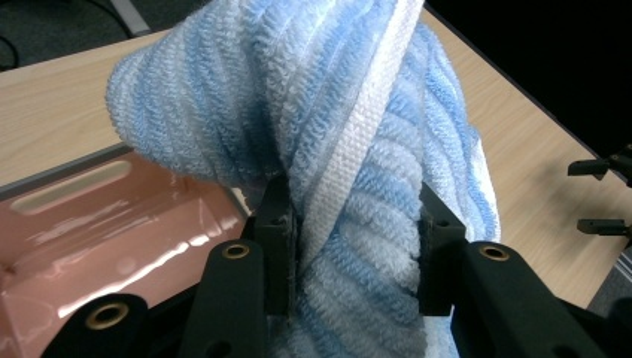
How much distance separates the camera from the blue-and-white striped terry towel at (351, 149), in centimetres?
7
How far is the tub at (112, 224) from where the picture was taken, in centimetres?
31
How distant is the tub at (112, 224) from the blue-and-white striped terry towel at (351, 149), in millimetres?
312
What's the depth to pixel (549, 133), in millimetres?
508
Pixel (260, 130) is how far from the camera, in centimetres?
9
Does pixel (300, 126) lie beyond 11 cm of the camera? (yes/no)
No
